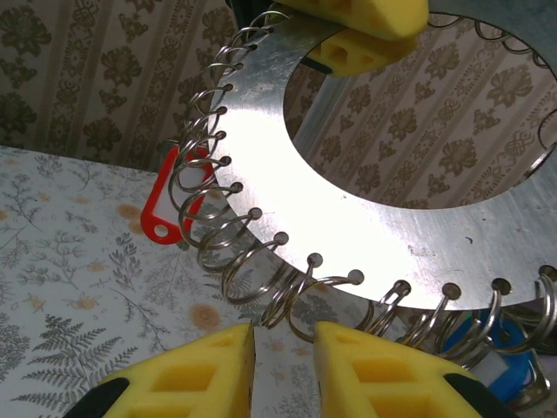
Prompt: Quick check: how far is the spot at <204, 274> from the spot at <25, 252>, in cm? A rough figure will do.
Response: Best guess: 21 cm.

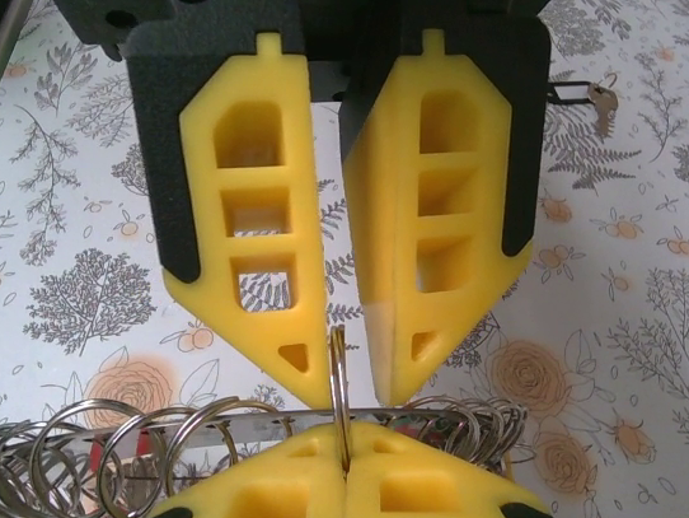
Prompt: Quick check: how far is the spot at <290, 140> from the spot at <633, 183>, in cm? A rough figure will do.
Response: Best guess: 33 cm.

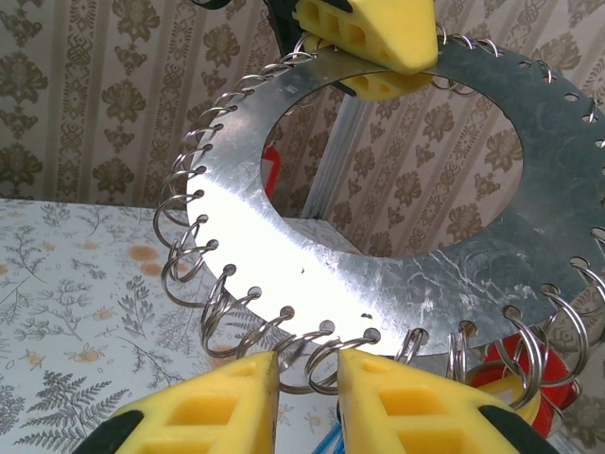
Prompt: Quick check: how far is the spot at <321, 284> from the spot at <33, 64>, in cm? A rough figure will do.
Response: Best guess: 65 cm.

